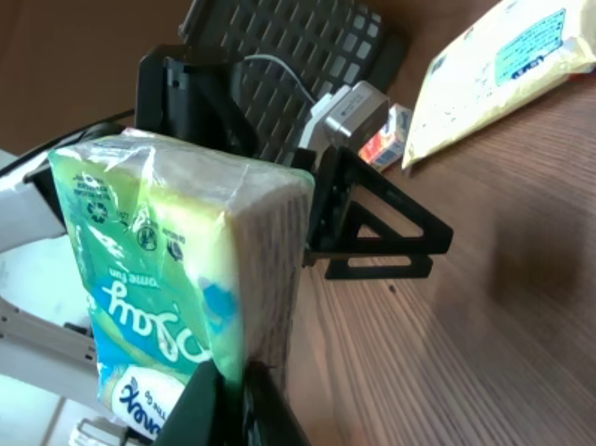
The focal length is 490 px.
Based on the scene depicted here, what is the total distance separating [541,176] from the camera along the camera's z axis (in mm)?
355

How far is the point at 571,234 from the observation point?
31.4 cm

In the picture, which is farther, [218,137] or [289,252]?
[218,137]

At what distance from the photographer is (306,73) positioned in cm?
64.9

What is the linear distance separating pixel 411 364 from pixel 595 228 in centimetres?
16.8

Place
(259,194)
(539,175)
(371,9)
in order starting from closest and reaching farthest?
1. (259,194)
2. (539,175)
3. (371,9)

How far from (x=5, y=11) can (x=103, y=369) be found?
3.201 feet

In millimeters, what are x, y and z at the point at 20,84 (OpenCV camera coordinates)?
(-552, -277, 889)

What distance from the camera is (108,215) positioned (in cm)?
9.6

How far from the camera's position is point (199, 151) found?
4.01 inches

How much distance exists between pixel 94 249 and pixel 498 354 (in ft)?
0.960

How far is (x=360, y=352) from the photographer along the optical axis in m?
0.474

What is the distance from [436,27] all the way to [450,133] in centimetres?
22.5

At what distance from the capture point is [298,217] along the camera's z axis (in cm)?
10.1

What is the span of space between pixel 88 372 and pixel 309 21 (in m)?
0.492

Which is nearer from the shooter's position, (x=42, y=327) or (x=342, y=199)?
(x=342, y=199)

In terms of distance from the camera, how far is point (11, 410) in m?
2.887

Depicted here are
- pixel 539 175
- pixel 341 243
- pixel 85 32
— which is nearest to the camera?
pixel 341 243

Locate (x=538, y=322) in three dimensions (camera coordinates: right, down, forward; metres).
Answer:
(0.141, 0.059, 0.311)

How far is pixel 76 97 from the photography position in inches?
35.96

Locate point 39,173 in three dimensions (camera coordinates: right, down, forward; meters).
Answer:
(-0.185, -0.035, 0.324)

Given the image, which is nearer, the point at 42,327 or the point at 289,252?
the point at 289,252
